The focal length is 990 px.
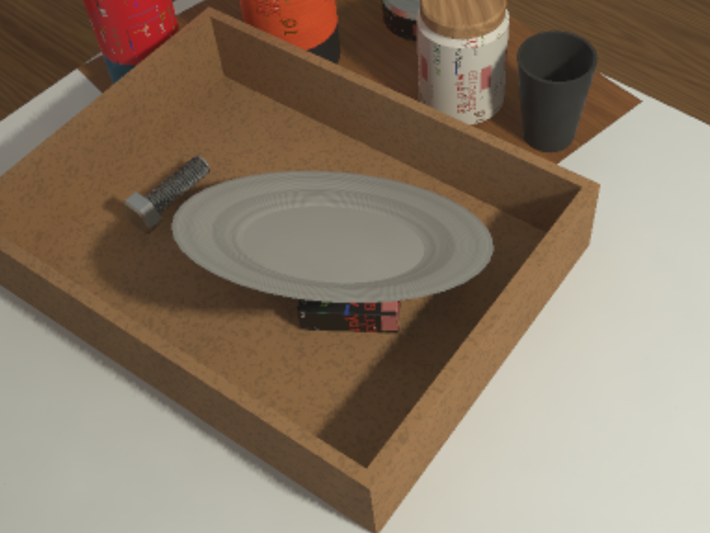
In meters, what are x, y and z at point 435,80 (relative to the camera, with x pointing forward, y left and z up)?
(0.862, -0.071, 0.163)

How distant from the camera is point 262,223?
0.78 meters

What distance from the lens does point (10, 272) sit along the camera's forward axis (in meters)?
0.78

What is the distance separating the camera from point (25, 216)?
0.83 metres

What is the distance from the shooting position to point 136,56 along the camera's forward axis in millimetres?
914

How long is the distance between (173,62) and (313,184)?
6.94 inches

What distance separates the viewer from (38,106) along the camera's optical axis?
0.96 metres

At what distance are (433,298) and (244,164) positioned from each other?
0.22 meters

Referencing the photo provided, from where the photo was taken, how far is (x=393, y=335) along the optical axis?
2.514 ft

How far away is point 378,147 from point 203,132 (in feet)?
0.54

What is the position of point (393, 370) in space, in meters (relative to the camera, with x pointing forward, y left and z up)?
(0.747, -0.029, -0.078)

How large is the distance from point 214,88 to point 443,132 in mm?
257

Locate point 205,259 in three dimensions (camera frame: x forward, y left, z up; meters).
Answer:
(0.693, 0.104, 0.005)

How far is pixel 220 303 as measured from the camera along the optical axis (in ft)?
2.61

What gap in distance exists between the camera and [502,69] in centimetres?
86.6

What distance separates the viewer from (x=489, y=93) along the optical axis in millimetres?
871
